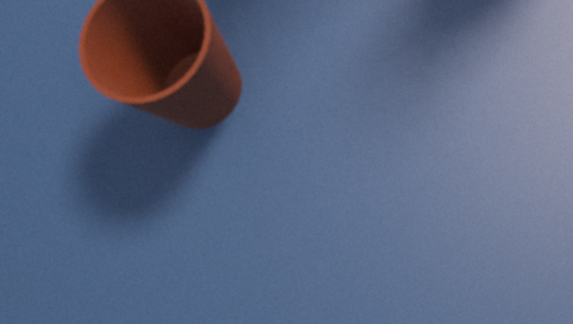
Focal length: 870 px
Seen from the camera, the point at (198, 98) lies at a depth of 47.9 cm.
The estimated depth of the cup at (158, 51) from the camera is 52.8 cm.
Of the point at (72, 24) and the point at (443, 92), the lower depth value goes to the point at (443, 92).
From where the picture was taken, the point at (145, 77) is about 52.5 cm away.
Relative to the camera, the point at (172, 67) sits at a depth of 54.5 cm.
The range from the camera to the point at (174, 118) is 50.0 cm.
